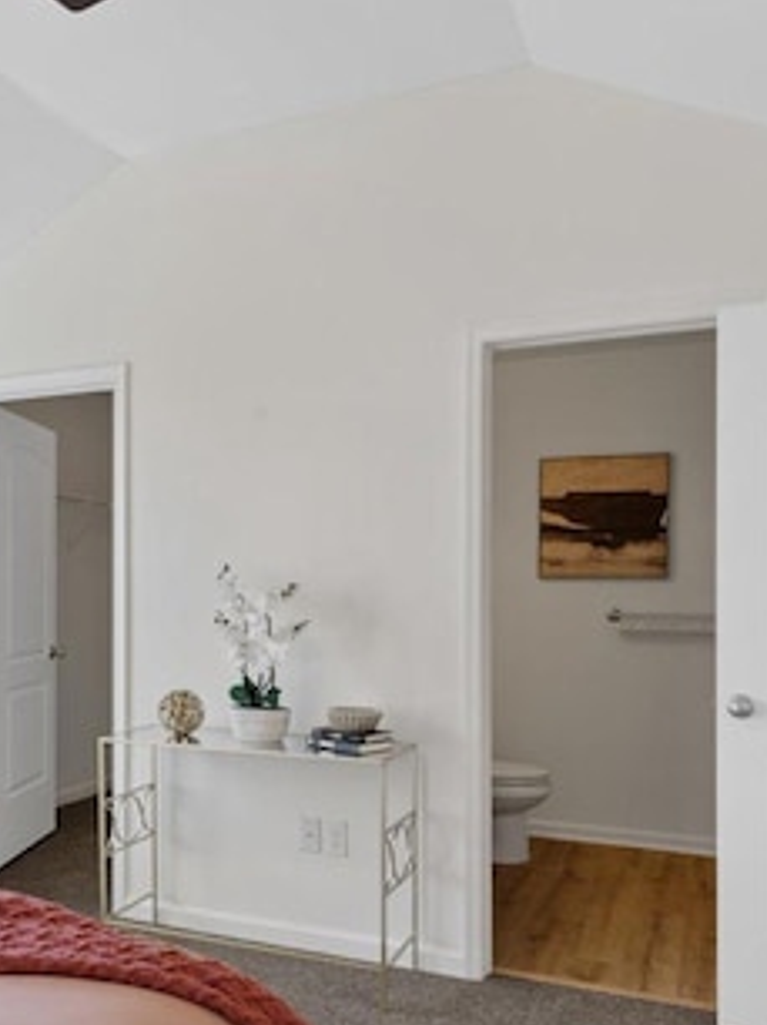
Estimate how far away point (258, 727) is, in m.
3.275
